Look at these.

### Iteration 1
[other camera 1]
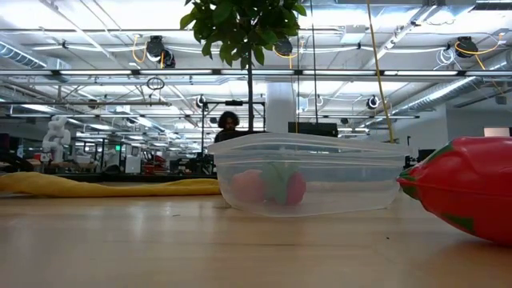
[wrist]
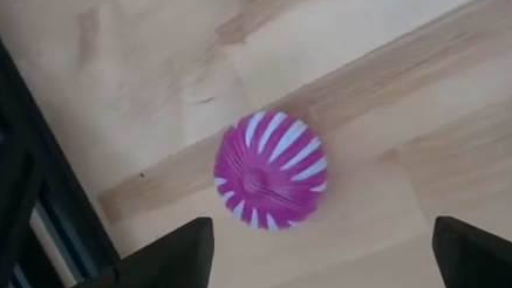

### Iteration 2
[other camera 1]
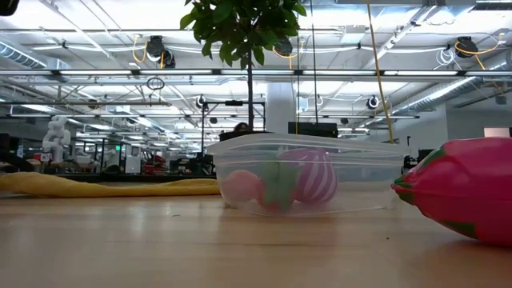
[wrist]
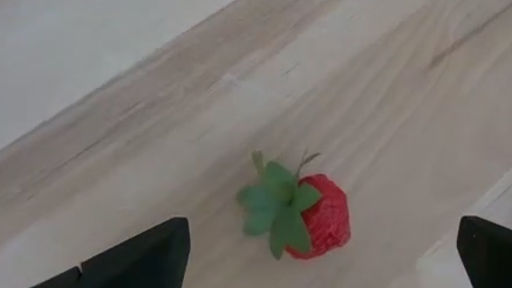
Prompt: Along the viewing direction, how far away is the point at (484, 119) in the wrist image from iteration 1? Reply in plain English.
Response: Somewhere near 16.5 cm.

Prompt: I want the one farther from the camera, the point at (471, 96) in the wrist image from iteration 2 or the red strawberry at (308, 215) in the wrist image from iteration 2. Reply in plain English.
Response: My answer is the point at (471, 96) in the wrist image from iteration 2.

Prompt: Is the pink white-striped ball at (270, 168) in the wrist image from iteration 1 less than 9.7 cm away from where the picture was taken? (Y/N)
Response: N

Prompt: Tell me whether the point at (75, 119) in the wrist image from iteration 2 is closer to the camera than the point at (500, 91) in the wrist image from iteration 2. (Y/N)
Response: Y

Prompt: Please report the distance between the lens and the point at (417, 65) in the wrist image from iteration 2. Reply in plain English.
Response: Somewhere near 17.0 cm.

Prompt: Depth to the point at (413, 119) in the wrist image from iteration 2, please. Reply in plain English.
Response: I'd estimate 16.8 cm.

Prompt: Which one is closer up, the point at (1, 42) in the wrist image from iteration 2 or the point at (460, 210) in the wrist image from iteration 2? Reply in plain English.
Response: The point at (1, 42) in the wrist image from iteration 2 is in front.

